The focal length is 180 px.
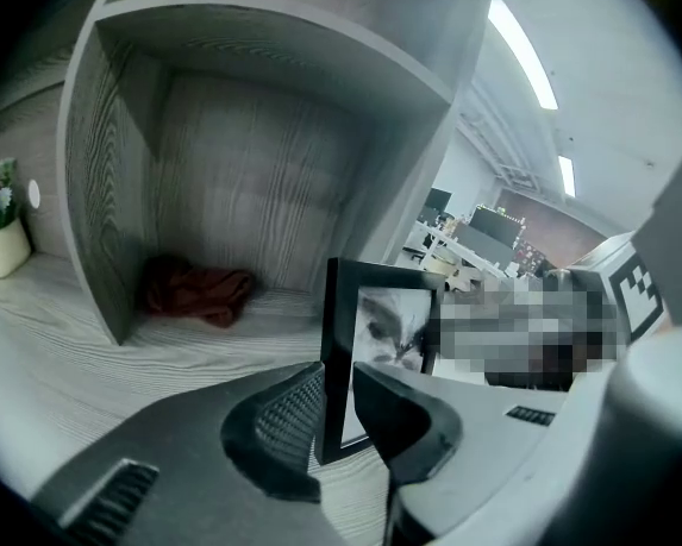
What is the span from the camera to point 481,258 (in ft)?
5.687

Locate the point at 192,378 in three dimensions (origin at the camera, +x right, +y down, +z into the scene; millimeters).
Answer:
(-139, 100, 125)

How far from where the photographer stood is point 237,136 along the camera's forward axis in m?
0.154

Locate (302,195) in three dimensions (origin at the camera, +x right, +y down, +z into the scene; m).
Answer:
(-0.049, -0.100, 0.218)

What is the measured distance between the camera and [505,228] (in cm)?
152.3

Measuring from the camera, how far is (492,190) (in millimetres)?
3419

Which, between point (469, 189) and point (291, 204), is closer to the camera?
point (291, 204)

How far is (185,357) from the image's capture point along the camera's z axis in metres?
0.137

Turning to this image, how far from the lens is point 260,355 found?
7.00 inches

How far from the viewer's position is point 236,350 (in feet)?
0.561

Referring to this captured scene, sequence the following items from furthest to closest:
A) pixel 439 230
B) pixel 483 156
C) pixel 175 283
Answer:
pixel 483 156 → pixel 439 230 → pixel 175 283

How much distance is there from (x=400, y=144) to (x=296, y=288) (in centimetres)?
24.7

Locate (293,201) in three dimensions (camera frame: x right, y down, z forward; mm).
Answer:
(-62, -93, 218)

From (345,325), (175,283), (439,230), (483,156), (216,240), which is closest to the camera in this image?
(345,325)

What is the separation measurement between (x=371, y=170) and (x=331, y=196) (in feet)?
0.224

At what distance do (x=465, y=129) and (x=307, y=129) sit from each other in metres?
4.046

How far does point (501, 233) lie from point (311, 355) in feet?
7.594

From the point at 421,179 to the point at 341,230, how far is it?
138 millimetres

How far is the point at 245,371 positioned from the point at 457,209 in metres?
4.531

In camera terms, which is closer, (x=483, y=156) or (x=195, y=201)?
(x=195, y=201)

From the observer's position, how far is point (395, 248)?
0.472 ft

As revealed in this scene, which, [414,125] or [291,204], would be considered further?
[291,204]

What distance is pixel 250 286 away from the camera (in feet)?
0.714
